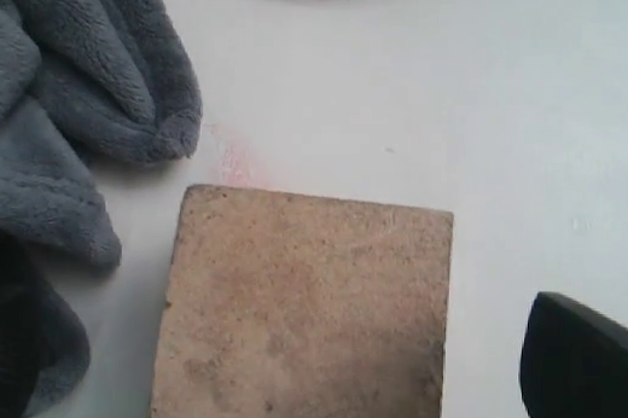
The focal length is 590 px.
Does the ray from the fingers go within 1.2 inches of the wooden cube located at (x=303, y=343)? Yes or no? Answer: yes
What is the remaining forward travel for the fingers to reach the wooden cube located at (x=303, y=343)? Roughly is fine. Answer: about 3 centimetres
